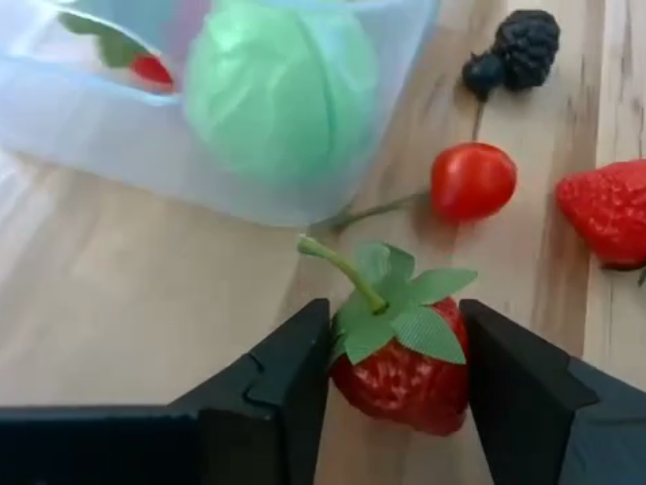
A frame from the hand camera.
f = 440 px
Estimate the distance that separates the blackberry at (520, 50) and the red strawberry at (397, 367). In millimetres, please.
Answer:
125 mm
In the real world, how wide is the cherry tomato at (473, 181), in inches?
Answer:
0.9 in
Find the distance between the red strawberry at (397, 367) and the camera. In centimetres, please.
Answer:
8.5 cm
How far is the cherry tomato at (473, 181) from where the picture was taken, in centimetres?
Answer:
12.0 cm
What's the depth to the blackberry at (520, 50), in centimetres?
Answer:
15.3 cm
